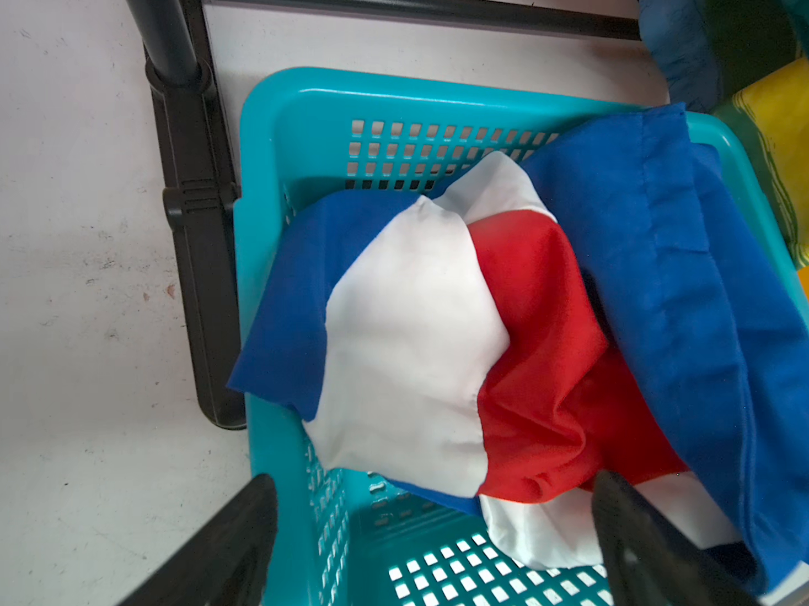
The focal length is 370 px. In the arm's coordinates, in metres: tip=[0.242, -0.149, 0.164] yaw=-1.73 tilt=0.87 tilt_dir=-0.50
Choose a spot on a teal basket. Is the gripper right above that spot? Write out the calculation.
Teal basket: at (293, 133)
Where the gripper would land: (381, 471)
Offset right in the picture ≈ -0.049 m
Offset up in the picture ≈ 0.141 m
Picture right, in the arm's axes = (cos(yaw), sin(yaw)) = (cos(-1.73), sin(-1.73)) = (-0.159, -0.987)
Picture up, in the arm's axes = (-sin(yaw), cos(yaw)) = (0.987, -0.159)
Move = offset right × picture right + offset up × picture up = -0.049 × (-0.159, -0.987) + 0.141 × (0.987, -0.159) = (0.147, 0.026) m
Target = tip + move = (0.242, -0.149) + (0.147, 0.026) = (0.389, -0.123) m
Distance to move = √(0.147² + 0.026²) = 0.149 m
Lined up (within 0.02 m)? 0.149 ≥ 0.02, so no
